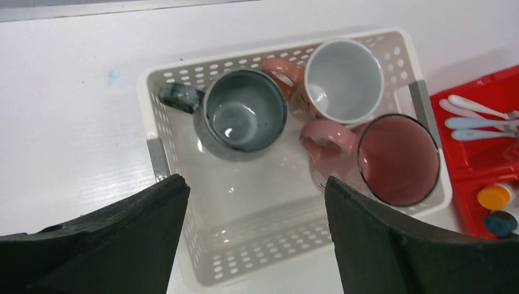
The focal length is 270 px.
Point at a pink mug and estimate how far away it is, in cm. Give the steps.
Location: (380, 156)
Edges: (311, 160), (439, 160)
Apparent span = 439 - 311 = 128 px
Real span ≈ 12.9 cm
Distance from the camera = focal length · real span / apparent span = 270 · 12.9 / 128 = 27.2 cm
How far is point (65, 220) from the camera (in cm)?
28.6
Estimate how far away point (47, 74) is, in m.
0.29
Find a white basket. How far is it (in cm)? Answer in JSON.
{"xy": [256, 220], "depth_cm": 32.7}
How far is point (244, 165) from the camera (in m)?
0.33
